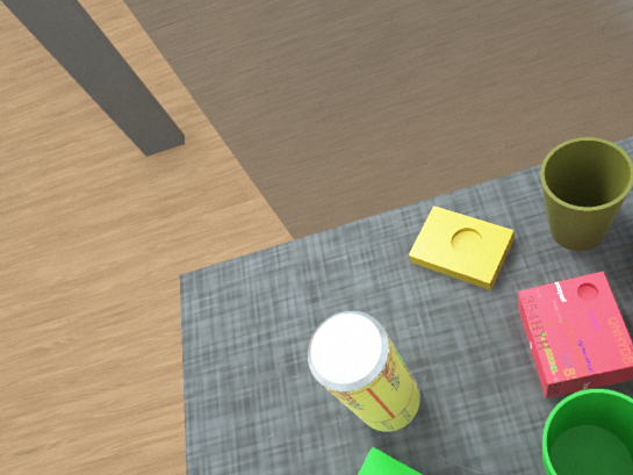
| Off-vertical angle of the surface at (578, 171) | 7° |
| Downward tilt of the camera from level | 55° |
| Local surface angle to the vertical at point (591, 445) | 90° |
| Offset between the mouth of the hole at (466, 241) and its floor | 6 mm |
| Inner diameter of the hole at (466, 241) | 28 mm |
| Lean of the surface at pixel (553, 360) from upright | 90° |
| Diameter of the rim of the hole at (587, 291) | 15 mm |
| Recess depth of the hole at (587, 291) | 6 mm |
